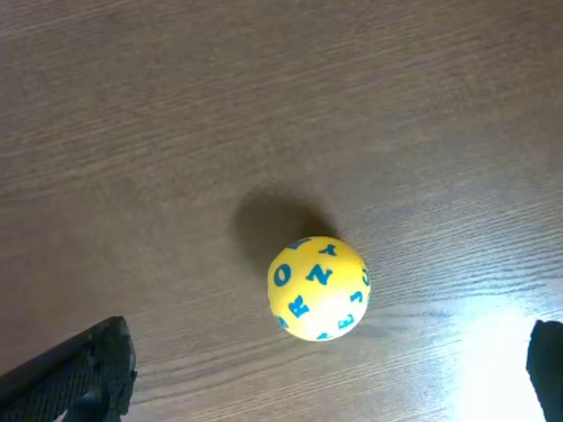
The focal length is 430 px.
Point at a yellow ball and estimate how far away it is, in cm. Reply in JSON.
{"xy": [318, 276], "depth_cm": 24.7}
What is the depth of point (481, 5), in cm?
29.4
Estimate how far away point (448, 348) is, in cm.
32.3
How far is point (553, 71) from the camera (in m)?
0.303
